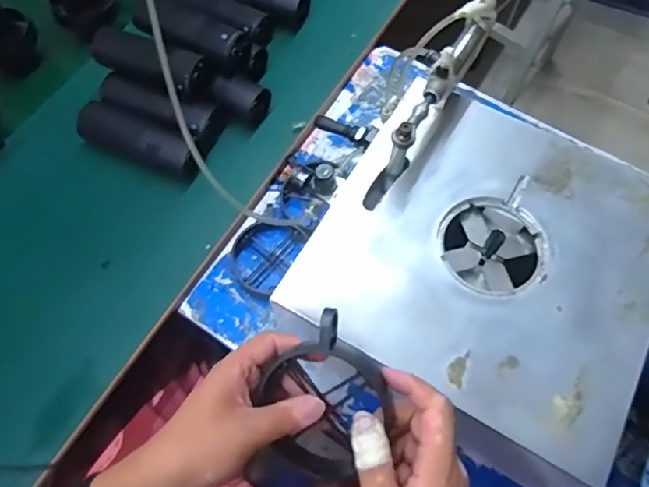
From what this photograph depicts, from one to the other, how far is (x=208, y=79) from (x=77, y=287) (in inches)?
12.29

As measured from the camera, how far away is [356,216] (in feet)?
1.65

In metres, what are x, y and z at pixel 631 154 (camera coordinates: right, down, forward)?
(0.956, -0.281, 1.621)

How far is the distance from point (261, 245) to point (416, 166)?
23.4cm

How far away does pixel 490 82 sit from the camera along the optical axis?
1.70m

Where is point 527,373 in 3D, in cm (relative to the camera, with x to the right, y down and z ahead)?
(16.9, 10.7, 44.2)

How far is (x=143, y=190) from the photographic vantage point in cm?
66.0

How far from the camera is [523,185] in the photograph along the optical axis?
51.6 centimetres

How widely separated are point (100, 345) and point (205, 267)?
0.15 metres

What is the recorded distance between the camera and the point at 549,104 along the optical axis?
1774mm

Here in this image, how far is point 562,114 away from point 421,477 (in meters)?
1.70

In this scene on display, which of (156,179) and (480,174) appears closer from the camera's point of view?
(480,174)

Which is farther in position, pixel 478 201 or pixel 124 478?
pixel 478 201

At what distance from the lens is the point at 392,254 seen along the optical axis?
49.1 centimetres

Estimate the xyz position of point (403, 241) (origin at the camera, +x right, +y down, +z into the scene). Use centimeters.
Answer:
(7.5, -0.3, 49.5)

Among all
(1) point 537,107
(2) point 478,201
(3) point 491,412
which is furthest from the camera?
(1) point 537,107

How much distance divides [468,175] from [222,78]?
1.182 ft

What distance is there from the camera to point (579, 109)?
1746 mm

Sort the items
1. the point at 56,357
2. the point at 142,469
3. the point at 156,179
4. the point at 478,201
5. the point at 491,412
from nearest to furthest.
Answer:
1. the point at 142,469
2. the point at 491,412
3. the point at 478,201
4. the point at 56,357
5. the point at 156,179

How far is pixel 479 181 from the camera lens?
0.52 meters

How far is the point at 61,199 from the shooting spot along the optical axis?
65.0cm

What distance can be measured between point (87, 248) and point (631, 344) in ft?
1.93
